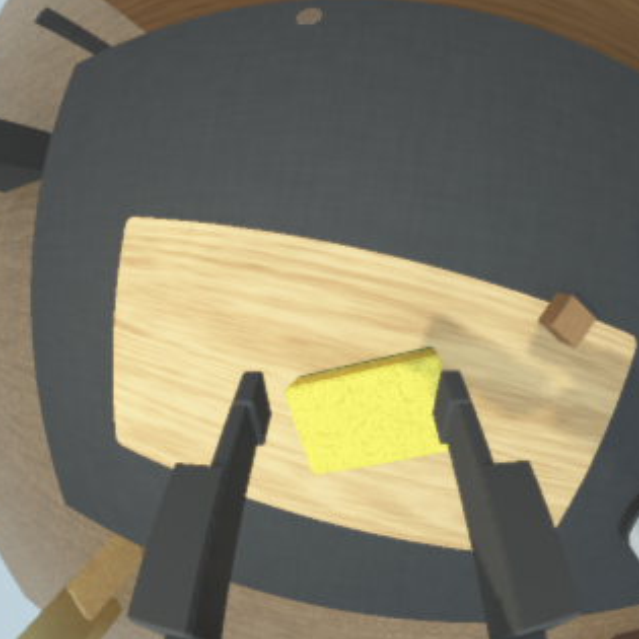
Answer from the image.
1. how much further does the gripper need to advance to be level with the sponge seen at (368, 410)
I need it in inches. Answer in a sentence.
Looking down the gripper's axis, the fingertips are behind the sponge seen at (368, 410) by 2.8 inches.
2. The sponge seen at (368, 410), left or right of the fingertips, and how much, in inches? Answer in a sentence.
Relative to the jaws, the side-to-side position of the sponge seen at (368, 410) is 0.4 inches right.
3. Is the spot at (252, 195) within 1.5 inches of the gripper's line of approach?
no
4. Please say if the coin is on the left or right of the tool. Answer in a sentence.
To reach the coin, the hand has to go left.
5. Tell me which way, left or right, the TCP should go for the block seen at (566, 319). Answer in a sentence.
To reach the block seen at (566, 319), the hand has to go right.
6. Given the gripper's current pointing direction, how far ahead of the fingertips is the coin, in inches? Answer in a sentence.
Along the tool axis, the coin sits beyond the tool tip by 9.6 inches.
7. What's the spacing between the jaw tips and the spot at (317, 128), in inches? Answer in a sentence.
The separation between the fingertips and the spot at (317, 128) measures 8.7 inches.
